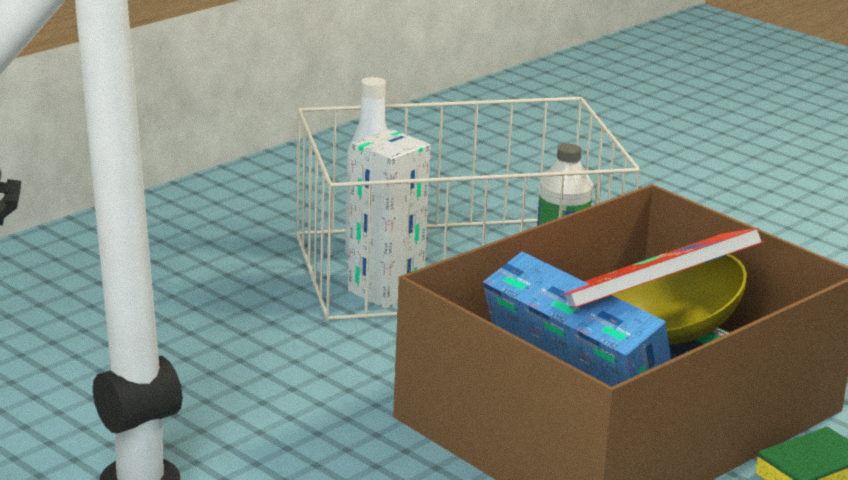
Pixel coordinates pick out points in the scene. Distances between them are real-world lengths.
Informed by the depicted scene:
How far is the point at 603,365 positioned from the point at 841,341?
291 mm

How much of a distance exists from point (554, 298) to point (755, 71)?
4.086 feet

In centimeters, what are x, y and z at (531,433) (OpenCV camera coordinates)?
(10.6, 19.1, 179.5)

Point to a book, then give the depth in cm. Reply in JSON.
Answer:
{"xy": [662, 266], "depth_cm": 185.7}

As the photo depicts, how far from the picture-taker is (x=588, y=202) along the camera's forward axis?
227.0 centimetres

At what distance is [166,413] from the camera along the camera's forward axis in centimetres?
173.5

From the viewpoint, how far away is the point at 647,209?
2.140 metres

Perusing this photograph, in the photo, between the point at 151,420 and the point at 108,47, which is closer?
the point at 108,47

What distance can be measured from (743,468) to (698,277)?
242 mm

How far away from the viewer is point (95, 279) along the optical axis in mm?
2228

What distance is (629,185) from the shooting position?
100.78 inches

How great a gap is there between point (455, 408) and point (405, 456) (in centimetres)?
7.5

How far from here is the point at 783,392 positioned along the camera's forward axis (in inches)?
75.18

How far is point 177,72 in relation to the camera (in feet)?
8.048

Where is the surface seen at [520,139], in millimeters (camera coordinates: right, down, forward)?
(144, -150, 2700)

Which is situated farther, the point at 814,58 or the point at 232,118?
the point at 814,58

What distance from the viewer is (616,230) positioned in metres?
2.112

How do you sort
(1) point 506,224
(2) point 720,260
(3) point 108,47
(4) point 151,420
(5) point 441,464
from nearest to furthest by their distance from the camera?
1. (3) point 108,47
2. (4) point 151,420
3. (5) point 441,464
4. (2) point 720,260
5. (1) point 506,224
